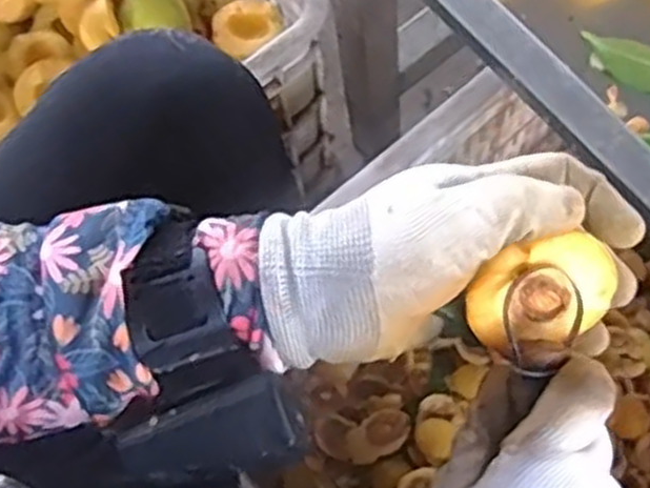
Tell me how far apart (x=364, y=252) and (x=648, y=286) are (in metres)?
0.565

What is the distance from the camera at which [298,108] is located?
721 mm

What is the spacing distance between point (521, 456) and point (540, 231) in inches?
3.37

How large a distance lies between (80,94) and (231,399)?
194 millimetres

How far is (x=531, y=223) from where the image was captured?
30.6 cm

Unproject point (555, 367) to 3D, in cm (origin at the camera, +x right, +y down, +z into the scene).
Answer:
(9.1, 4.9, 32.1)

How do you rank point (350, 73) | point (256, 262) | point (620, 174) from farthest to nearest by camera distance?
point (350, 73) → point (620, 174) → point (256, 262)

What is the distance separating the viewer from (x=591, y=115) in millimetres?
394

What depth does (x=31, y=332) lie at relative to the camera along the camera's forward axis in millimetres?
321

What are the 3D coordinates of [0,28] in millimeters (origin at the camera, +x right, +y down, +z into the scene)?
(-272, -180, 760)

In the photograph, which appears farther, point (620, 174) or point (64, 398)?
point (620, 174)

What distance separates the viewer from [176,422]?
0.321 meters

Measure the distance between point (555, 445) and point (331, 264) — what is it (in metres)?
0.108

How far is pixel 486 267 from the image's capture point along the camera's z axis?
326 mm

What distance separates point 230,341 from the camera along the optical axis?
0.327m

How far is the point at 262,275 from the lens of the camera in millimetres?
305

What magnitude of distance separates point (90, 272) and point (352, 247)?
98mm

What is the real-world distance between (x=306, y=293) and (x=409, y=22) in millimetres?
542

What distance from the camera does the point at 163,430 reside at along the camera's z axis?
32.3cm

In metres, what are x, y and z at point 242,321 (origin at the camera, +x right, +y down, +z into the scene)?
(-0.030, 0.029, 0.318)

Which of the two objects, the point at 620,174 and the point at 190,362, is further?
the point at 620,174

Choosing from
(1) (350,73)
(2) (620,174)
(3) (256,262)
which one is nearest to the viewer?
(3) (256,262)
